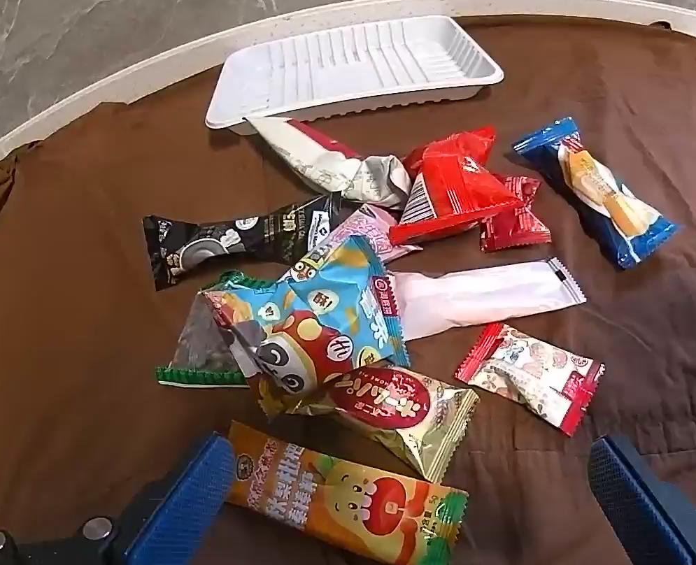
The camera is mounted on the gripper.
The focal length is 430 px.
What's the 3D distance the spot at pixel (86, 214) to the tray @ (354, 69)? about 35.0 centimeters
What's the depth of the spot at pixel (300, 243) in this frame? about 29.9 centimeters
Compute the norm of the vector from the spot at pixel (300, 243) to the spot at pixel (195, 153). about 21.1 centimeters
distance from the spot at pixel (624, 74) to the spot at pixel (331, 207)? about 45.3 centimeters
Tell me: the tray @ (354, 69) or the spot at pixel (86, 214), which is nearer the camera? the spot at pixel (86, 214)
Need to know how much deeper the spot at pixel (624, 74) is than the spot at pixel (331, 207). about 13.3 centimeters
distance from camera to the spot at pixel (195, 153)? about 42.3 centimeters
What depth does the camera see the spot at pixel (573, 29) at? about 51.7 centimeters
